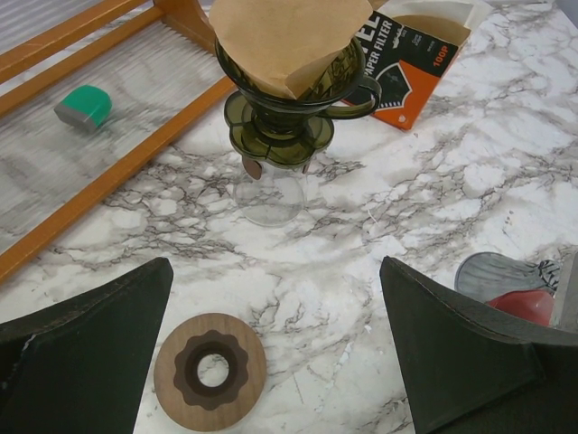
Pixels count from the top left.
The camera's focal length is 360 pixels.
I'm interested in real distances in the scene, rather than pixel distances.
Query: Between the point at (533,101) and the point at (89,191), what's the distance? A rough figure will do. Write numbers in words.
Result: Sixty-seven centimetres.
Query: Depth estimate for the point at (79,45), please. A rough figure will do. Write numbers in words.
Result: Forty-seven centimetres.
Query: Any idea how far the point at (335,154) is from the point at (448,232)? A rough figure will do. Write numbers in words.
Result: Eighteen centimetres.
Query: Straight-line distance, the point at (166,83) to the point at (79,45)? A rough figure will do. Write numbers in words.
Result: Twelve centimetres.
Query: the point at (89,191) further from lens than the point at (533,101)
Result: Nope.
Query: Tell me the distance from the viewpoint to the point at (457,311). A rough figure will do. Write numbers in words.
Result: Nine centimetres.
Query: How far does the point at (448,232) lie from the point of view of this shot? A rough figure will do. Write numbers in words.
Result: Forty-five centimetres.
